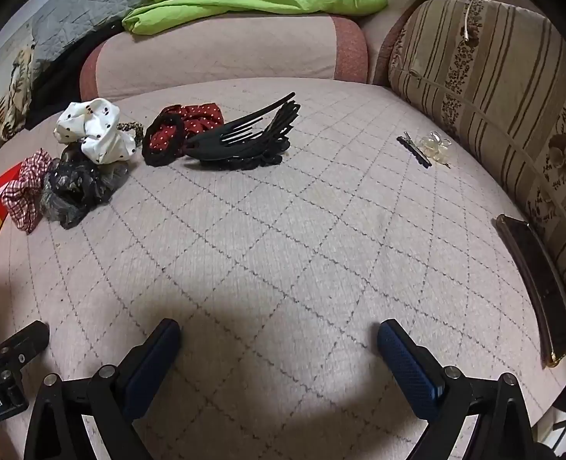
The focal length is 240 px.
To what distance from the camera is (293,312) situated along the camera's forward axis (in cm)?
12.0

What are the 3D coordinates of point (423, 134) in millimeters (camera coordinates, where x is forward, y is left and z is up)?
(306, -219, 155)

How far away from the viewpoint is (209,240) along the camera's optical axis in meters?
0.152

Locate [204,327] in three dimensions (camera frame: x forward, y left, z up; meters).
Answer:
(0.113, 0.041, -0.051)

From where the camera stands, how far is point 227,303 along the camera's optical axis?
0.123m

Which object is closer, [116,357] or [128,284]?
[116,357]

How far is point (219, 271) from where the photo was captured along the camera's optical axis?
0.449 ft

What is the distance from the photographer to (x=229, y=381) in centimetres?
9.5

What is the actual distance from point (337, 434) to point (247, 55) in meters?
0.632

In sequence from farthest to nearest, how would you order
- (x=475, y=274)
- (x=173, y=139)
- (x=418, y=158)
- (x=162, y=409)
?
(x=418, y=158) > (x=173, y=139) > (x=475, y=274) > (x=162, y=409)

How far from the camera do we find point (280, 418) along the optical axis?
0.277 ft

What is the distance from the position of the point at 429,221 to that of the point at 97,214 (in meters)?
0.287

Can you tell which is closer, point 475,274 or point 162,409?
point 162,409

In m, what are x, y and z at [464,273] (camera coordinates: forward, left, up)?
(0.137, -0.135, -0.029)

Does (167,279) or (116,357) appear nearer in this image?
(116,357)

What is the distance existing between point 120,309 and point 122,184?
0.137 m

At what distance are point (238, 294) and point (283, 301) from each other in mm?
25

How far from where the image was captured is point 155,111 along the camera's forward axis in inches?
12.26

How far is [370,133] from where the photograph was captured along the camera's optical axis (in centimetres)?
27.3

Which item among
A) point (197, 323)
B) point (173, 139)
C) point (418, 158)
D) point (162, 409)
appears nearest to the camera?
point (162, 409)

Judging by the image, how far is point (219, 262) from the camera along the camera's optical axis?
0.461ft

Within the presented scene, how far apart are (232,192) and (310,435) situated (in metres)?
0.172

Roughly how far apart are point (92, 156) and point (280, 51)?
1.601ft
